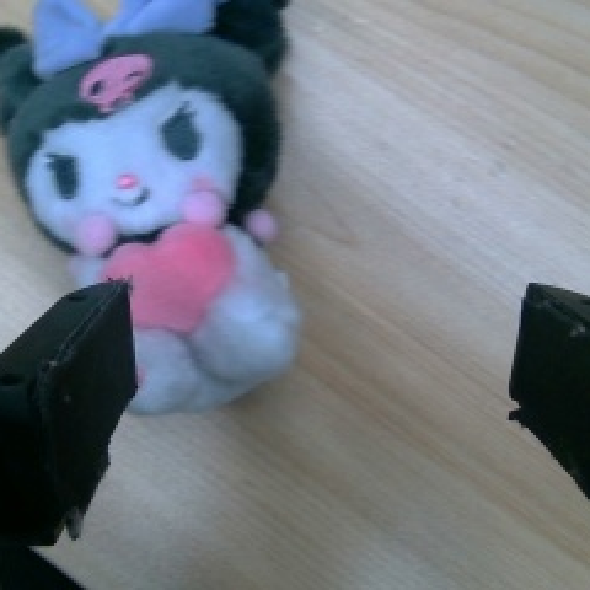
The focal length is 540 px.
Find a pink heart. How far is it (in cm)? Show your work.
Location: (178, 269)
Endpoints: (155, 241), (202, 319)
Apparent size = sqrt((202 - 155)^2 + (319 - 241)^2) = 91 px
Actual size ≈ 2.1 cm
Depth = focal length * actual size / apparent size = 540 * 2.1 / 91 = 12.5 cm
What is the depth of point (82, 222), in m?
0.130
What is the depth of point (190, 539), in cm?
16.1
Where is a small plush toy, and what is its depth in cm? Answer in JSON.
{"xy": [136, 109], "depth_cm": 12.6}
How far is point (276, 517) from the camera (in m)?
0.161
